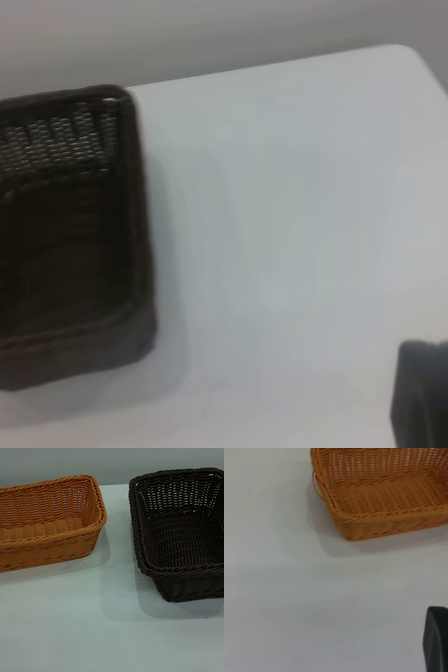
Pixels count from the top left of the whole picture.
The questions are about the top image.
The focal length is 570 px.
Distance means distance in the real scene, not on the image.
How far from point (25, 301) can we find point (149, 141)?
0.747 ft

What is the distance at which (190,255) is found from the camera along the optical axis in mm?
521

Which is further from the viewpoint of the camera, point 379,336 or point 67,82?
point 67,82

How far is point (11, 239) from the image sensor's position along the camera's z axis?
54.6 cm

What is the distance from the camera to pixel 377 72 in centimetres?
69.3

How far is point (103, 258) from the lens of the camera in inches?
20.59

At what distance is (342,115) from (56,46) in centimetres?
35.6

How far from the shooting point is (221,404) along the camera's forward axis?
0.426 meters

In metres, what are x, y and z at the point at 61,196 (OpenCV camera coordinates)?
(-0.167, -0.028, 0.580)

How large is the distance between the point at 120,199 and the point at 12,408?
224 mm

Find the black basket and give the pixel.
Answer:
(58,358)

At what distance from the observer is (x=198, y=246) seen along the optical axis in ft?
1.728

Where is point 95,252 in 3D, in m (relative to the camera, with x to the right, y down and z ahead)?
(-0.120, 0.027, 0.529)

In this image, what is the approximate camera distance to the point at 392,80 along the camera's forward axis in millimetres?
681

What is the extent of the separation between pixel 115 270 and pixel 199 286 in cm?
8.0

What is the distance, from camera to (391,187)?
1.854 feet
